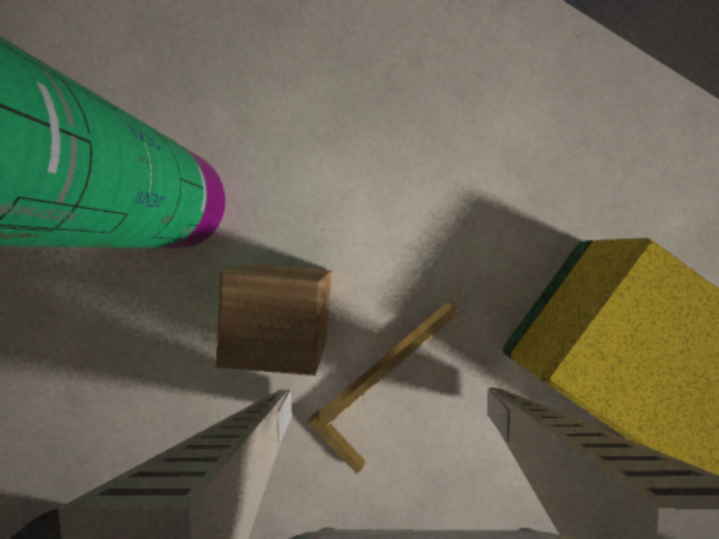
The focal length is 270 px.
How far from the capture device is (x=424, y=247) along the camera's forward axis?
0.396 ft

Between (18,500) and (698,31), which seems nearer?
(18,500)

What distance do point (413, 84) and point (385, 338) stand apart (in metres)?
0.113

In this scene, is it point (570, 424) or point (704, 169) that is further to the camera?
point (704, 169)

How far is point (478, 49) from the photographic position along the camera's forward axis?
11.5cm

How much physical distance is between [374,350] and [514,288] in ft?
0.232

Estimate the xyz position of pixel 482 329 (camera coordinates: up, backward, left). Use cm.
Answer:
(-2.8, -12.4, -5.7)

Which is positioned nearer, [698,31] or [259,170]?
[259,170]

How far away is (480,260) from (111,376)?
0.586 ft

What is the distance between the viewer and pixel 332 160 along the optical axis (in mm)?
118

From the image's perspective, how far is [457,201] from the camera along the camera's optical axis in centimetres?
11.9

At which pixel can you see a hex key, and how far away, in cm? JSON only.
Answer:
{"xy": [370, 381], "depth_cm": 11.8}

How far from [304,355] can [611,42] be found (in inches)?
7.16

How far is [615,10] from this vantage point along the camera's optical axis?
2.974 ft

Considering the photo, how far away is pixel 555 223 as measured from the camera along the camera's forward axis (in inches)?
4.74

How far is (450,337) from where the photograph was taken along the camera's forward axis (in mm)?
124

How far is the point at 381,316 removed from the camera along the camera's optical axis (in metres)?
0.123

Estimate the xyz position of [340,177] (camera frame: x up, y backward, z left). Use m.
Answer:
(0.041, -0.118, 0.008)

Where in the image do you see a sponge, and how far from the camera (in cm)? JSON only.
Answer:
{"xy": [631, 345], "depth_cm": 9.5}

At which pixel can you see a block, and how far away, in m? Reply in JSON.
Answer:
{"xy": [273, 319], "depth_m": 0.088}
